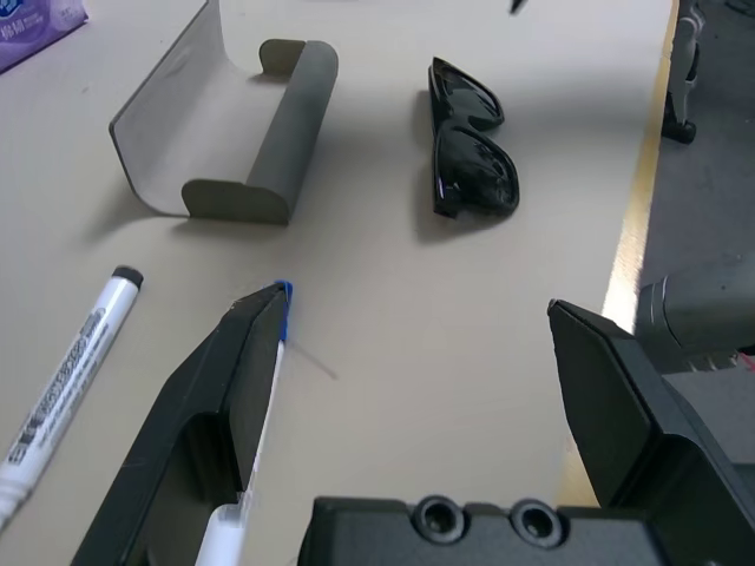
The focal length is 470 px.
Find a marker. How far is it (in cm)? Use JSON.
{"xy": [45, 425], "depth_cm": 17.9}
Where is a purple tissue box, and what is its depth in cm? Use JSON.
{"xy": [32, 24], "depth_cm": 35.4}
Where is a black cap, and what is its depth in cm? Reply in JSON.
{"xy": [124, 271], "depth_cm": 22.3}
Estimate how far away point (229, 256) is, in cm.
24.6
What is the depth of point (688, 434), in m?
0.075
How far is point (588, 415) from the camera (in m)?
0.100
